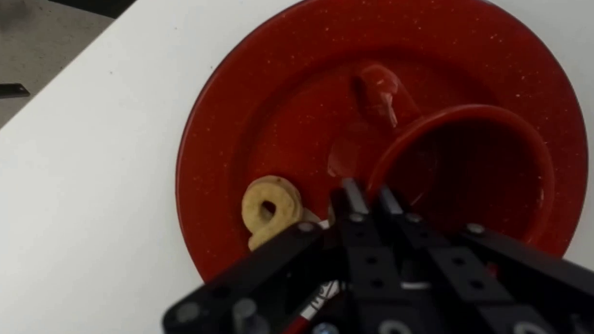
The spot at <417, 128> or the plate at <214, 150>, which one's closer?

the spot at <417, 128>

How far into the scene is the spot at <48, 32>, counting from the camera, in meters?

about 1.194 meters

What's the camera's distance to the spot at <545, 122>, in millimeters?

about 211 millimeters

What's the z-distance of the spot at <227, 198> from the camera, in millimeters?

about 242 millimeters

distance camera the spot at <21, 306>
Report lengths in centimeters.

about 28.8 centimeters

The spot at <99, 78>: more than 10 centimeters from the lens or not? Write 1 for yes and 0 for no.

1

